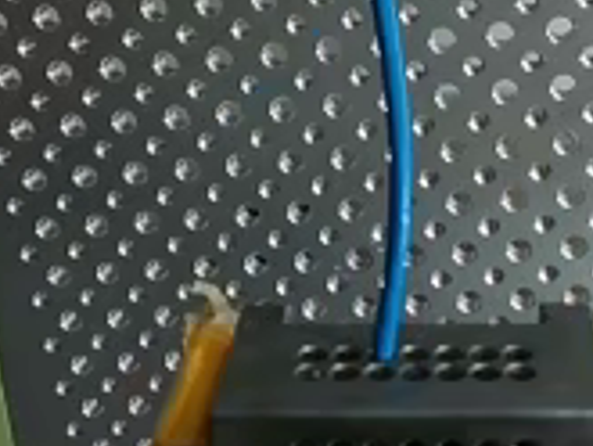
farther from camera: pixel (70, 152) or pixel (584, 23)? In terms of distance to the camera, between pixel (70, 152) and pixel (584, 23) the larger belongs to pixel (70, 152).
At what distance from the camera does pixel (440, 174) appear? Give it in meters. The range from the camera to pixel (440, 174) is 0.386 m.
At what distance from the camera does pixel (260, 8) appear? Give it in meters. Pixel (260, 8) has a depth from the camera of 0.376 m.
Given 0.69 m, is pixel (149, 30) nearer the camera than that? yep
Distance of pixel (483, 296) relative to pixel (515, 1)? Give it in meters. Measured in 3D, the distance from pixel (515, 1) to pixel (483, 296) is 0.111 m.
